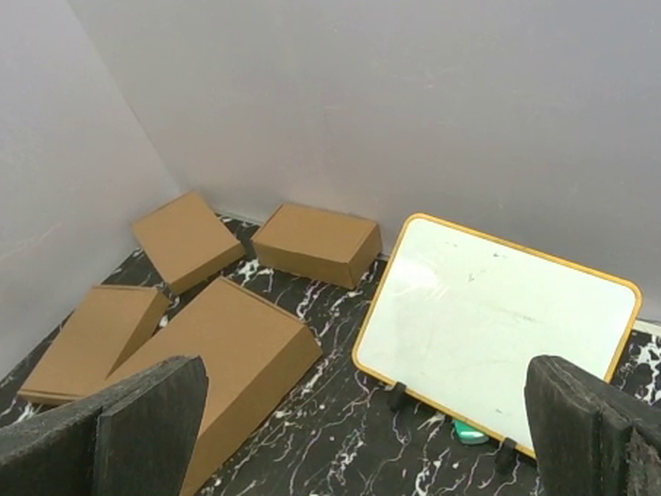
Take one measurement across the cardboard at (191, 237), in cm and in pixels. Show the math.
Actual size ≈ 12.8 cm
Edge pixels: (152, 261), (220, 220)
Size in pixels = √((220 − 152)² + (261 − 220)²) = 79 px
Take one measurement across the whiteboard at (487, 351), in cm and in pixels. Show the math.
Actual size ≈ 20.8 cm
Edge pixels: (460, 419), (528, 250)
Size in pixels = √((528 − 460)² + (419 − 250)²) = 182 px
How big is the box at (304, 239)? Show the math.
Actual size ≈ 18.9 cm
Edge pixels: (261, 228), (374, 258)
Size in pixels = √((374 − 261)² + (258 − 228)²) = 117 px
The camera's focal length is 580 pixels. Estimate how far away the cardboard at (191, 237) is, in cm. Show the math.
Depth = focal length × actual size / size in pixels = 580 × 12.8 / 79 = 94.0 cm
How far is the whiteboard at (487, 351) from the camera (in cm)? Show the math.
Depth = focal length × actual size / size in pixels = 580 × 20.8 / 182 = 66.3 cm
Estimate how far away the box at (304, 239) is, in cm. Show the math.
Depth = focal length × actual size / size in pixels = 580 × 18.9 / 117 = 93.7 cm
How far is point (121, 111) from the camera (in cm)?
95.9
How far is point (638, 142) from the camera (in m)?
0.59
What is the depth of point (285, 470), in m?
0.69
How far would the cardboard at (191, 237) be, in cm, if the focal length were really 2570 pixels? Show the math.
Depth = focal length × actual size / size in pixels = 2570 × 12.8 / 79 = 416.4 cm
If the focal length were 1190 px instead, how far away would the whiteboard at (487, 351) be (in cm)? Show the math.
Depth = focal length × actual size / size in pixels = 1190 × 20.8 / 182 = 136.0 cm
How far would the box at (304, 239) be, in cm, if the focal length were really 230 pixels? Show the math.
Depth = focal length × actual size / size in pixels = 230 × 18.9 / 117 = 37.2 cm
